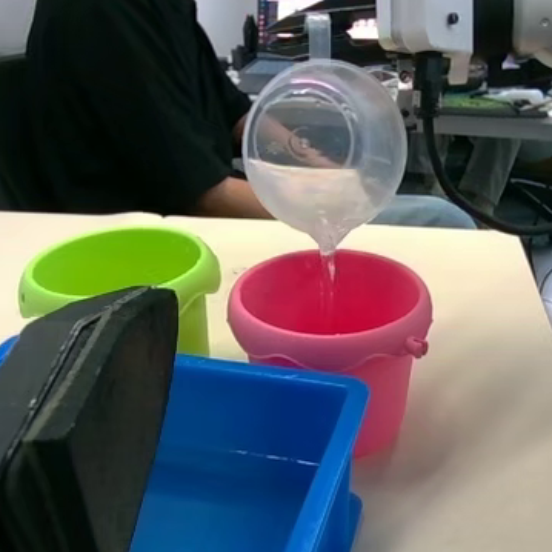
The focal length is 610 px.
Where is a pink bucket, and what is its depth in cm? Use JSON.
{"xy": [294, 319], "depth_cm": 38.2}
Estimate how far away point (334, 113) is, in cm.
30.4
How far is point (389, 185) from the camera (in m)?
0.318
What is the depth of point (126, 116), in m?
0.884
